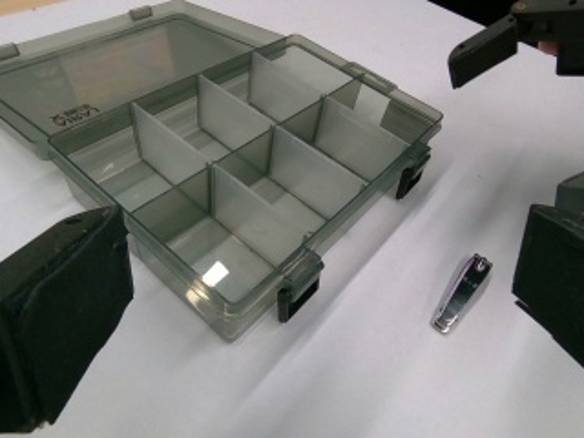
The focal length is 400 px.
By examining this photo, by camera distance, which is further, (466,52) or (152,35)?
(152,35)

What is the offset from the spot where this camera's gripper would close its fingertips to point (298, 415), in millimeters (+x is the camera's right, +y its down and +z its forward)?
(-9, 77, 55)

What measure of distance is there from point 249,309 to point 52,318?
9.6cm

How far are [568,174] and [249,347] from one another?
0.960ft

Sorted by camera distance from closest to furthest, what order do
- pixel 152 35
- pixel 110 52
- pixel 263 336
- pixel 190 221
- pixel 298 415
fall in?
pixel 298 415
pixel 263 336
pixel 190 221
pixel 110 52
pixel 152 35

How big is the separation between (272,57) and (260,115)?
0.285 ft

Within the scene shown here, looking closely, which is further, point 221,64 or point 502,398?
point 221,64

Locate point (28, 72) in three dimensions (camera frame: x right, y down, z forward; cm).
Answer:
(-18.4, -10.3, 27.6)

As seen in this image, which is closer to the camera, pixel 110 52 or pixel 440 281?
pixel 440 281

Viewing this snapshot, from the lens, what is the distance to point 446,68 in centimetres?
40.0

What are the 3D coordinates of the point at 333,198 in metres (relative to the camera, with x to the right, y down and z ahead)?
(0.024, -0.012, 0.227)

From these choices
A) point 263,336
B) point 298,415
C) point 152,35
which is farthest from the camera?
point 152,35

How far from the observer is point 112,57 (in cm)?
31.0

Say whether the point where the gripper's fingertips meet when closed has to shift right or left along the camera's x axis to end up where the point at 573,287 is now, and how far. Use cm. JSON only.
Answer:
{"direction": "right", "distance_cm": 4.3}

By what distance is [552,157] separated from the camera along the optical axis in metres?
0.326

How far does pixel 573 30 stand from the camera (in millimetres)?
198

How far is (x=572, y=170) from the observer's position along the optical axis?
0.319 m

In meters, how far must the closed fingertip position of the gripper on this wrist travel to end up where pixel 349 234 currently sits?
0.126

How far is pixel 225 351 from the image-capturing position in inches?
7.10

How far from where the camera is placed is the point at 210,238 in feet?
0.713

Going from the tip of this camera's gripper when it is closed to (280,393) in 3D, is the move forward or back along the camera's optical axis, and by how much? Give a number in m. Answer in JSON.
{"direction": "forward", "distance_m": 0.060}

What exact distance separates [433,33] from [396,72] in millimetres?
120

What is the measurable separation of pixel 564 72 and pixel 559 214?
0.181 metres

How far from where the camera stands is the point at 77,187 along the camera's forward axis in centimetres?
20.5

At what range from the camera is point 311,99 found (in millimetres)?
260

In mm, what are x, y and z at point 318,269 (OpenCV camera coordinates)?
(12, 23, 182)

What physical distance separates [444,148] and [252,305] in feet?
0.731
